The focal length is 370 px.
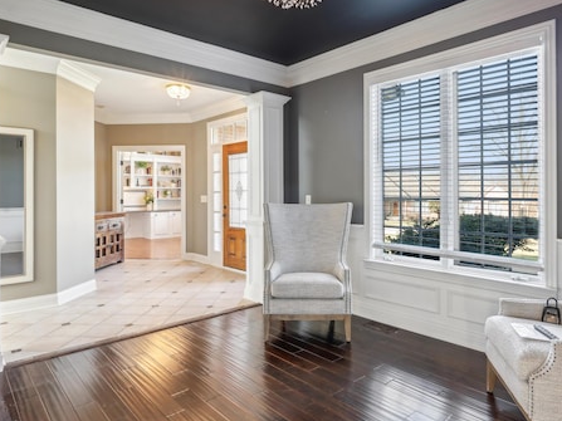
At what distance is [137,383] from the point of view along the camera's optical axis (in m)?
2.55

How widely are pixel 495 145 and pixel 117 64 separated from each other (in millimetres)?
3298

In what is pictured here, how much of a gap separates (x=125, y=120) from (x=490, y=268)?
6.97 m

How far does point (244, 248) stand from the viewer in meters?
6.18

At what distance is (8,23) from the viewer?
2.86m

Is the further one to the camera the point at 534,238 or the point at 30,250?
the point at 30,250

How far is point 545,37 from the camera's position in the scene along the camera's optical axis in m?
2.63

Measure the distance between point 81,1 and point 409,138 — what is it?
118 inches

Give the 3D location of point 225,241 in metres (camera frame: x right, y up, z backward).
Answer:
(-0.95, -0.55, -6.55)

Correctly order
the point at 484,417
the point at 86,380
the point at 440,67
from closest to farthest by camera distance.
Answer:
the point at 484,417, the point at 86,380, the point at 440,67

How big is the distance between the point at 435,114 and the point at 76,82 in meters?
4.28

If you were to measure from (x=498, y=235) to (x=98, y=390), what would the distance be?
3139 mm

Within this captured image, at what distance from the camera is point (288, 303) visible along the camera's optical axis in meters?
3.21

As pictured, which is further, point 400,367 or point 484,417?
point 400,367

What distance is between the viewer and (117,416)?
7.12ft

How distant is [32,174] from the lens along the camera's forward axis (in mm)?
4353

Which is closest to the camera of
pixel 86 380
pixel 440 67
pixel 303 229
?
pixel 86 380

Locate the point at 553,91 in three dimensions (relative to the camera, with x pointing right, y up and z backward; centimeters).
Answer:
(196, 86, -260)

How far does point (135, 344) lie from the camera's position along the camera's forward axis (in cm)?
321

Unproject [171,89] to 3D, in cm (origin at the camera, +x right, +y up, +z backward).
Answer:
(-149, 166, -515)

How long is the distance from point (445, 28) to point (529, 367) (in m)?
2.73

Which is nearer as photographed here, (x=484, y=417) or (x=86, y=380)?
(x=484, y=417)

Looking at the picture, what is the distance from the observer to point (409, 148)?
3523mm
